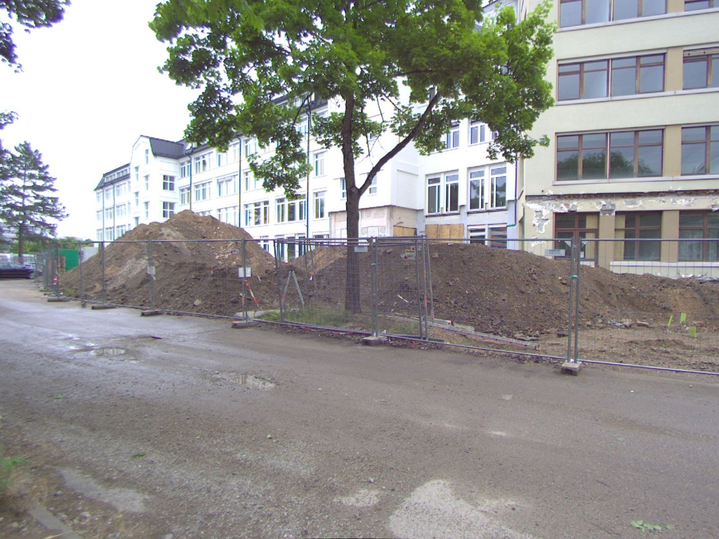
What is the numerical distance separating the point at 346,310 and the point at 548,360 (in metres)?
4.53

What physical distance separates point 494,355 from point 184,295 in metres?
9.63

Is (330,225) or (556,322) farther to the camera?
(330,225)

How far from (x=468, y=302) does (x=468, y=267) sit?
1567mm

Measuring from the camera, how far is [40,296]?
15.8 metres

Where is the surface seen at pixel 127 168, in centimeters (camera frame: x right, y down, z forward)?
(-3704, -1558, 7025)

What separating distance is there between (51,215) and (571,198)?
61370 millimetres

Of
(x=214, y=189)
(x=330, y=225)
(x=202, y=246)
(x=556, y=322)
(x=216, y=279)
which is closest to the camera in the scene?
(x=556, y=322)

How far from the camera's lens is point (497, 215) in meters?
31.8

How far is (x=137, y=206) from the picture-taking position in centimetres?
6811

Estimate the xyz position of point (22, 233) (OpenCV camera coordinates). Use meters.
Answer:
(-40.44, -4.14, 52.46)

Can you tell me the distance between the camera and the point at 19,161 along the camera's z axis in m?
53.9

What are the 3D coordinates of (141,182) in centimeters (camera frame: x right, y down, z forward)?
(-3316, -1276, 6680)

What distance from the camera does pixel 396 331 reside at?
885cm

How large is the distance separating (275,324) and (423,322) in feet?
11.2

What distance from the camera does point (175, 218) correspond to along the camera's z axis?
22541 mm

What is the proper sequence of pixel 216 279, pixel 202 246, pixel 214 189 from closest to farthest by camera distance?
pixel 216 279 → pixel 202 246 → pixel 214 189

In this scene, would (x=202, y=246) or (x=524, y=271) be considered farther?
(x=202, y=246)

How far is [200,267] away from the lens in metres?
15.2

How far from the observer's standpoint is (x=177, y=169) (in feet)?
220

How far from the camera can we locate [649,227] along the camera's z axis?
83.1 ft

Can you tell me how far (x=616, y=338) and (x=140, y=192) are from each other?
7050 centimetres

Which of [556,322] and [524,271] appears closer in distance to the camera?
[556,322]
